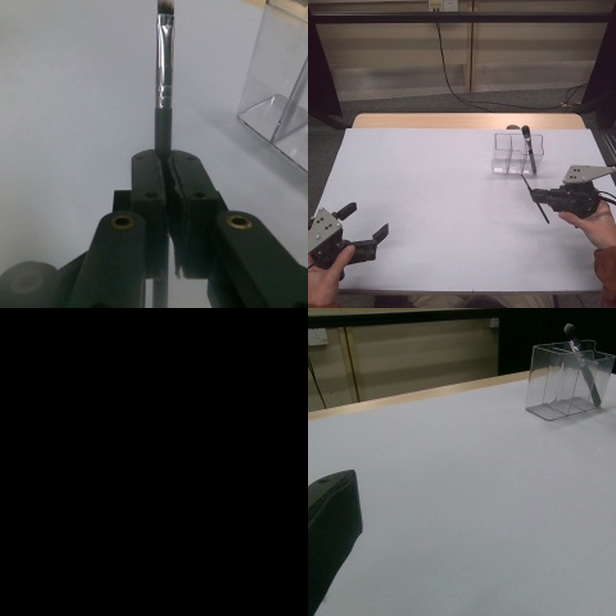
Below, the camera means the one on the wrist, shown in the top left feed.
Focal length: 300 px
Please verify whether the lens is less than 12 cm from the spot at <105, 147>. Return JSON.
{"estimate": false}
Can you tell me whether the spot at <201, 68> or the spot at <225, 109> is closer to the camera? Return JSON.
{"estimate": "spot at <225, 109>"}
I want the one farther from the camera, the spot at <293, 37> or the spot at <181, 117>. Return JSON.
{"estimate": "spot at <181, 117>"}
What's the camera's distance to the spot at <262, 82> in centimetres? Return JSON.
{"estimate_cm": 22.6}
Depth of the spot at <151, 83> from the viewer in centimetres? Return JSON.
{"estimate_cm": 30.4}
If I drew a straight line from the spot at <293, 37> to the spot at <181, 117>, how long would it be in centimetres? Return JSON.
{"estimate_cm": 11.1}
